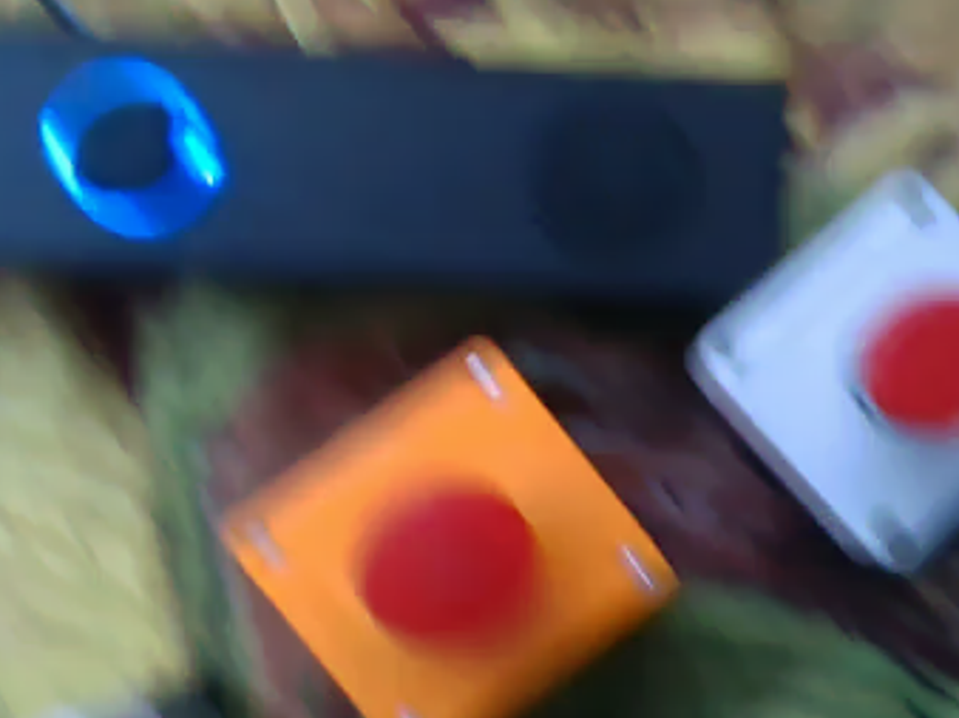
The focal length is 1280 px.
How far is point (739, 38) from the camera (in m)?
0.375
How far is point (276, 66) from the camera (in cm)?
31.0
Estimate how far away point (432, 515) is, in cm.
27.8
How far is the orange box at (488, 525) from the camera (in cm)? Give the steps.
True size ≈ 7.6 cm
Edge pixels: (318, 657), (581, 454)
Size in the image = √((581 − 318)² + (657 − 454)²) = 332 px
Distance from the camera = focal length × true size / size in the image = 1280 × 7.6 / 332 = 29.3 cm
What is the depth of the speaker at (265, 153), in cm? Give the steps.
True size ≈ 5.3 cm
Edge pixels: (259, 275), (271, 54)
Size in the image = √((271 − 259)² + (275 − 54)²) = 221 px
Distance from the camera = focal length × true size / size in the image = 1280 × 5.3 / 221 = 30.7 cm
